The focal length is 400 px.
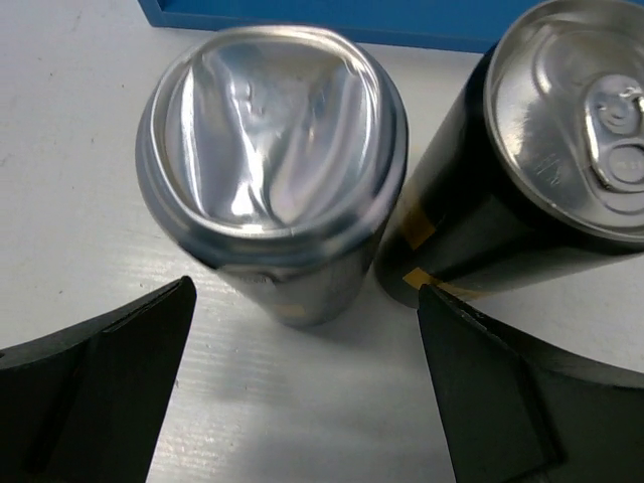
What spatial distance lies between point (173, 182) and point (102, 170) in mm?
187

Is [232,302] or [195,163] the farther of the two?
[232,302]

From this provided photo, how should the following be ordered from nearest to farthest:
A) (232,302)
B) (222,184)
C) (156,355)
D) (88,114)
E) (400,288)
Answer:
1. (222,184)
2. (156,355)
3. (400,288)
4. (232,302)
5. (88,114)

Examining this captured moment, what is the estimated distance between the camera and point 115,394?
3.70 inches

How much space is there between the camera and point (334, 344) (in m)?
0.208

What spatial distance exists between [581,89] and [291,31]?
0.198 ft

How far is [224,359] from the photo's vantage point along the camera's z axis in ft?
0.670

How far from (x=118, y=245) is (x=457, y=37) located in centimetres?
24.1

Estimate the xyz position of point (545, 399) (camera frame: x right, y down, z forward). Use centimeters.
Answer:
(3.8, 2.6, 6.5)

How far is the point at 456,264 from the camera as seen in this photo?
0.404 ft

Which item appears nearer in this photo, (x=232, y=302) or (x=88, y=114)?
(x=232, y=302)

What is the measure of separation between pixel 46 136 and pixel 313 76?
226mm

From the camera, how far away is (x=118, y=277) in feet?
0.699

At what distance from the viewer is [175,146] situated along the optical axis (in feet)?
0.243

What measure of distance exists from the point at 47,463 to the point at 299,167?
0.072 meters

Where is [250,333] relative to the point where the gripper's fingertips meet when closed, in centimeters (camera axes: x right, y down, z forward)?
(-3.1, 3.0, 5.9)

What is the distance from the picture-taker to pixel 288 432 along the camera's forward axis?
19.7 cm

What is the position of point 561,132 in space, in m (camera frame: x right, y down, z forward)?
(0.048, -0.022, 0.077)

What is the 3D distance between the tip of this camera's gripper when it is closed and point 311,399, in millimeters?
81

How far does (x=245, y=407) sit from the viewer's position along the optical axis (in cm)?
19.9

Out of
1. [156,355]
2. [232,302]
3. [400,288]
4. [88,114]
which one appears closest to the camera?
[156,355]

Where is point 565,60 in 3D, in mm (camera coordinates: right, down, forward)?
(51, -38, 81)

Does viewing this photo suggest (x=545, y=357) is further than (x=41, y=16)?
No

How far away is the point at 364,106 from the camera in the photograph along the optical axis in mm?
75

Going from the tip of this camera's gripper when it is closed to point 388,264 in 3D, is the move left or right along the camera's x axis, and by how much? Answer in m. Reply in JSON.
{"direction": "right", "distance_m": 0.037}

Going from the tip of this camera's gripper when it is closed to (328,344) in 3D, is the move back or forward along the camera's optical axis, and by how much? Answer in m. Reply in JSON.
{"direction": "forward", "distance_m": 0.059}

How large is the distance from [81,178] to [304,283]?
0.200 meters
